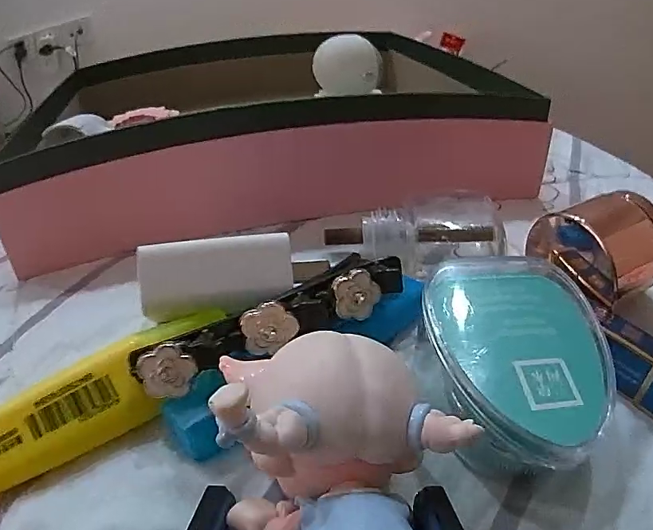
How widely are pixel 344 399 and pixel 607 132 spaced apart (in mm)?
2024

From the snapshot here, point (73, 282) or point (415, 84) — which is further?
point (415, 84)

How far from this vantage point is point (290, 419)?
0.306 feet

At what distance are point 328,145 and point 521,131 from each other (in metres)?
0.10

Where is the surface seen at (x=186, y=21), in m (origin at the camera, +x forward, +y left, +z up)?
(1.194, 0.366, 0.684)

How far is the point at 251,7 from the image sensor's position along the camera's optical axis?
3.997 ft

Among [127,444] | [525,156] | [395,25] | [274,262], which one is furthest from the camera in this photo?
[395,25]

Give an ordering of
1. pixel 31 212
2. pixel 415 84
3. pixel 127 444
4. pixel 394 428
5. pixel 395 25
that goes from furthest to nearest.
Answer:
1. pixel 395 25
2. pixel 415 84
3. pixel 31 212
4. pixel 127 444
5. pixel 394 428

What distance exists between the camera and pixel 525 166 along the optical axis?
0.813ft

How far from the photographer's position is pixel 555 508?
0.351 feet

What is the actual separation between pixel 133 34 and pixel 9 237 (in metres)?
1.22

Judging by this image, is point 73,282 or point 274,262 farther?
point 73,282

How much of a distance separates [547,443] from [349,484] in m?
0.05

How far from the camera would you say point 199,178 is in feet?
0.68

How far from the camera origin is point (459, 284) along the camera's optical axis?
0.459 feet

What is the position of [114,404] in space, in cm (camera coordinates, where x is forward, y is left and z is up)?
(12.5, 6.0, -3.7)

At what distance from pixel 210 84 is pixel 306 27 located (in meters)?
1.04

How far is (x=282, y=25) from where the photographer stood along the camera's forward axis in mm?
1267

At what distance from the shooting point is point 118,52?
1.19 m

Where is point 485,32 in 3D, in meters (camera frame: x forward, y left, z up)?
(1.391, -0.492, 0.766)

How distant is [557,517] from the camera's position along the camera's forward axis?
105mm

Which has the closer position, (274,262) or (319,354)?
(319,354)
